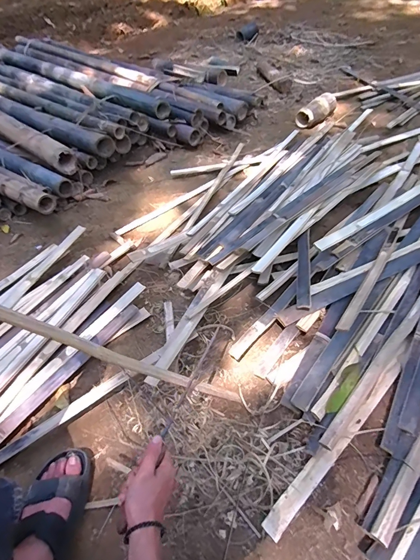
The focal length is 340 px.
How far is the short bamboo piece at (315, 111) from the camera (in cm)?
170.7
